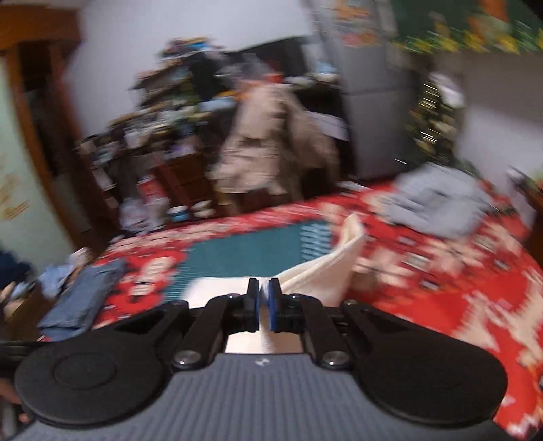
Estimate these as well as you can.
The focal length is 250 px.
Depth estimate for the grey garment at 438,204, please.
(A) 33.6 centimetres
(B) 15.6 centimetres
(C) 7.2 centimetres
A
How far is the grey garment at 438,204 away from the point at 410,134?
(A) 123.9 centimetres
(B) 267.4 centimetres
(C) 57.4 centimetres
A
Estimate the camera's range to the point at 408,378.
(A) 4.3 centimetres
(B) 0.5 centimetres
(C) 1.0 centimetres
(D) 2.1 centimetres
A
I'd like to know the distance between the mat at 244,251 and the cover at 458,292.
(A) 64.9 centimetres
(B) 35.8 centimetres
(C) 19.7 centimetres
B
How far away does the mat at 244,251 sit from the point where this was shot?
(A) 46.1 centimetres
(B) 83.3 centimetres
A
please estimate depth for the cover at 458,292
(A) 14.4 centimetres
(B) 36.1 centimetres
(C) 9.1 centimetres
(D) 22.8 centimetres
D
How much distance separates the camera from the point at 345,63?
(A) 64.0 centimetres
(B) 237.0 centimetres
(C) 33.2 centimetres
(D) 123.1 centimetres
D
